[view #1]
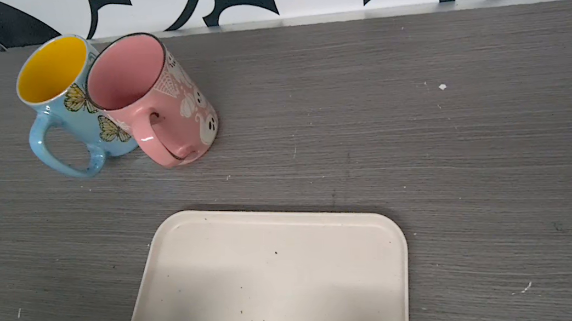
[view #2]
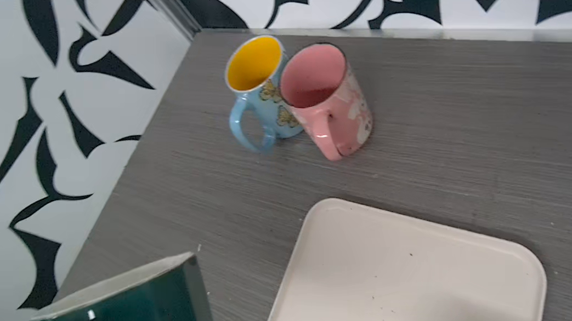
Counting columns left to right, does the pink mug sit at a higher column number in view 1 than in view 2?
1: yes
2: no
2: no

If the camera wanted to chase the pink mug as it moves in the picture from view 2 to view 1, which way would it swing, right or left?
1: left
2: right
1: left

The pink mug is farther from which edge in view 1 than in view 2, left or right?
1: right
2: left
1: right

